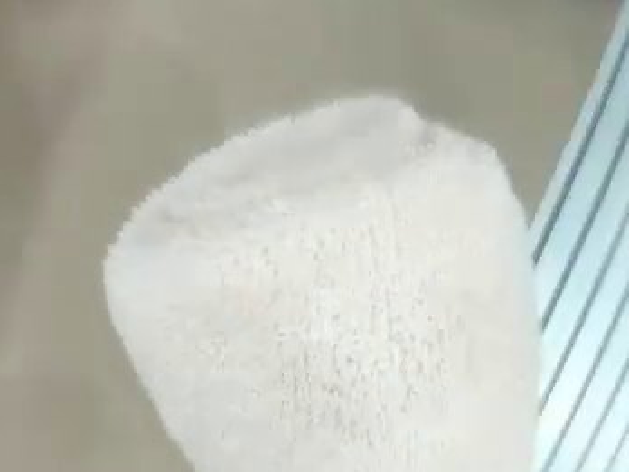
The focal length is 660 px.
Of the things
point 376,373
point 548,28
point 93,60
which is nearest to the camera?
point 376,373

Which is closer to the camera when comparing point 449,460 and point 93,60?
point 449,460

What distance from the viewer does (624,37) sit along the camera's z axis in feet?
1.545

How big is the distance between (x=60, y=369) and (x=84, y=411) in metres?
0.022

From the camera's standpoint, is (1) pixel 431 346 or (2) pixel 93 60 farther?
(2) pixel 93 60

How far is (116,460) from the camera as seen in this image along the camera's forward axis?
28.5cm

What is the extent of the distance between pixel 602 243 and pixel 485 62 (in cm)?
23.7

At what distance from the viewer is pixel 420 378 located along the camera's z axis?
0.089 meters

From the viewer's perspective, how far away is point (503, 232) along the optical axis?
0.097 metres

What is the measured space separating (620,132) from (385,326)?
0.458 metres

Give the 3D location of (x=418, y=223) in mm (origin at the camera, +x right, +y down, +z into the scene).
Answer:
(14, -2, 90)

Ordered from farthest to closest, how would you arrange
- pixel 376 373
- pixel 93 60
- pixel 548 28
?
pixel 548 28 → pixel 93 60 → pixel 376 373

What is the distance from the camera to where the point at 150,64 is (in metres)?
0.279

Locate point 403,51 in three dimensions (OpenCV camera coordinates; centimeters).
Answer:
(4.0, -8.6, 29.6)

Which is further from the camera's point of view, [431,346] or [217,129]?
[217,129]

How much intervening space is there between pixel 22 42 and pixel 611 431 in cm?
49.3

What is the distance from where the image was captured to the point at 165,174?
28.2cm

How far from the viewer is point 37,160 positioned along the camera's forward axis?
0.895ft

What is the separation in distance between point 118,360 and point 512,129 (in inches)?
8.41

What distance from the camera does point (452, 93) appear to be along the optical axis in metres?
0.300

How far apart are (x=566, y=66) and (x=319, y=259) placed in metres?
0.271

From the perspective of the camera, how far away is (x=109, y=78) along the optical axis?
276mm

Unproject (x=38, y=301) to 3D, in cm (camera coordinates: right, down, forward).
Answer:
(-12.4, 2.7, 27.6)
